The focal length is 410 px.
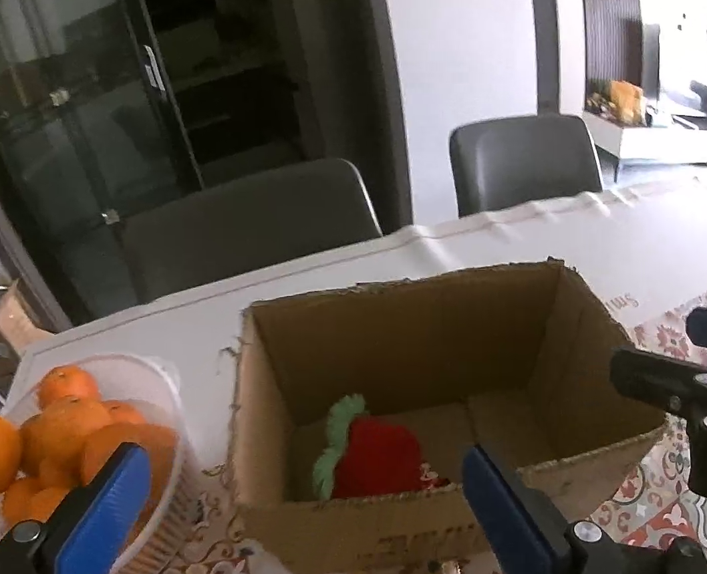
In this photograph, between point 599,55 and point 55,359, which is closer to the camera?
point 55,359

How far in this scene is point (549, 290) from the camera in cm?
28.1

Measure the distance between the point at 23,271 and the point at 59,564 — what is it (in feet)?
5.402

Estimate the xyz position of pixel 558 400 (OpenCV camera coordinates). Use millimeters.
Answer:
(168, 86, 294)

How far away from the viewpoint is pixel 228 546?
27.3 centimetres

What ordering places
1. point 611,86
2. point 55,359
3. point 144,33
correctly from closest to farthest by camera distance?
1. point 55,359
2. point 144,33
3. point 611,86

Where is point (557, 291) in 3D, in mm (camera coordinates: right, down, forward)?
(153, -1, 282)

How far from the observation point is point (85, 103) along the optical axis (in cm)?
105.7

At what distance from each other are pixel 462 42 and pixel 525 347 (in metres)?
1.291

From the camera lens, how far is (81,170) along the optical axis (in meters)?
1.177

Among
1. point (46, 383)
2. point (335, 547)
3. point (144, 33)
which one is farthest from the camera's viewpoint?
point (144, 33)

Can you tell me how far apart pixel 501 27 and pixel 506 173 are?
3.103ft

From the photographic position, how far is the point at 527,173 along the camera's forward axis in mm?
690

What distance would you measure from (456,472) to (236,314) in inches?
12.98

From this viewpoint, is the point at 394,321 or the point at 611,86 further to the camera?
the point at 611,86

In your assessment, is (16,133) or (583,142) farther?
(16,133)

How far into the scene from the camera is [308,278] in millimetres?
544

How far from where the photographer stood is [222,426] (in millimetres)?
370

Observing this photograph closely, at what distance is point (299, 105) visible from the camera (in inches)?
56.28

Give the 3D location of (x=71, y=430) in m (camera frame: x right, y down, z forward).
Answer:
(-0.212, 0.105, 0.243)

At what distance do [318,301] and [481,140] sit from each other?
53.5 cm

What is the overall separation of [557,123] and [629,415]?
2.245 ft

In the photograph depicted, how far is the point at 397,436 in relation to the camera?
0.270 metres
